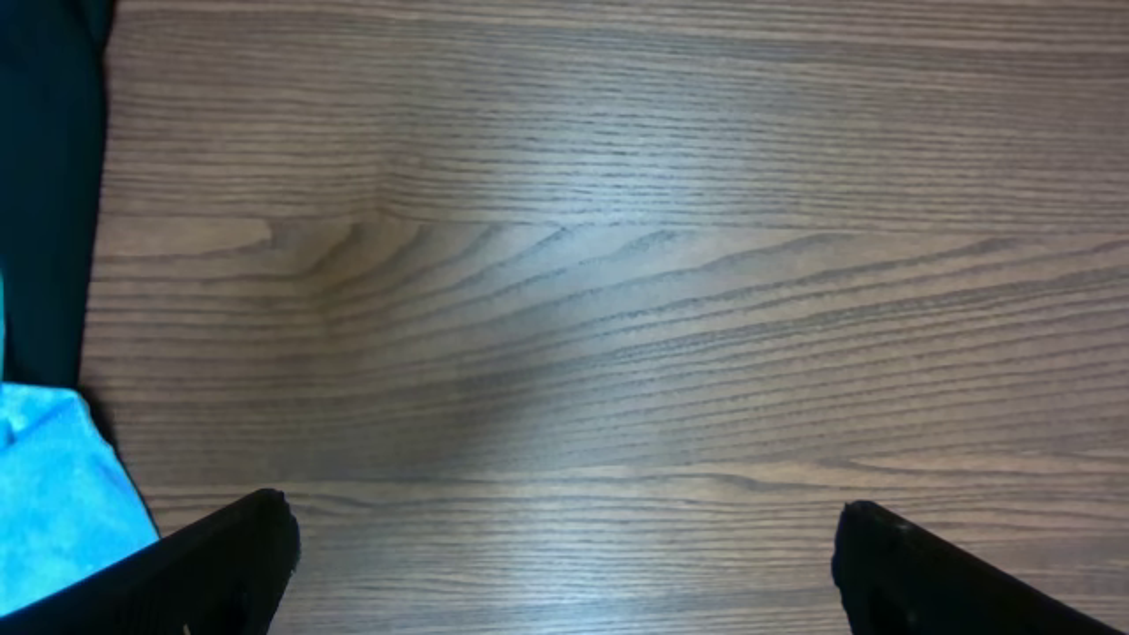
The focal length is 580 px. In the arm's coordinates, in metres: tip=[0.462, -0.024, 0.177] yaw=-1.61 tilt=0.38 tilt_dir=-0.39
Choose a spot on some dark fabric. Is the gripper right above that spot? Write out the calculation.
Dark fabric: pixel (53, 29)
Where the gripper would land: (513, 350)
Gap right in the image ≈ -0.177 m
Gap up in the image ≈ 0.131 m
Image right, in the arm's axes = (cos(yaw), sin(yaw)) = (cos(-1.61), sin(-1.61)) = (-0.039, -0.999)
Image up, in the arm's axes = (-sin(yaw), cos(yaw)) = (0.999, -0.039)
Move = gap right × image right + gap up × image up = -0.177 × (-0.039, -0.999) + 0.131 × (0.999, -0.039) = (0.138, 0.172) m
Goal = tip + move = (0.462, -0.024) + (0.138, 0.172) = (0.600, 0.148) m
Distance to move = √(0.138² + 0.172²) = 0.221 m
Lined up (within 0.02 m)? 0.221 ≥ 0.02, so no
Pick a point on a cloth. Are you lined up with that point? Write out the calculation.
Cloth: pixel (76, 522)
Where the gripper would land: (513, 350)
Gap right in the image ≈ -0.193 m
Gap up in the image ≈ -0.074 m
Image right, in the arm's axes = (cos(yaw), sin(yaw)) = (cos(-1.61), sin(-1.61)) = (-0.039, -0.999)
Image up, in the arm's axes = (-sin(yaw), cos(yaw)) = (0.999, -0.039)
Move = gap right × image right + gap up × image up = -0.193 × (-0.039, -0.999) + (-0.074) × (0.999, -0.039) = (-0.066, 0.196) m
Goal = tip + move = (0.462, -0.024) + (-0.066, 0.196) = (0.396, 0.172) m
Distance to move = √((-0.066)² + 0.196²) = 0.207 m
Lined up (within 0.02 m)? 0.207 ≥ 0.02, so no
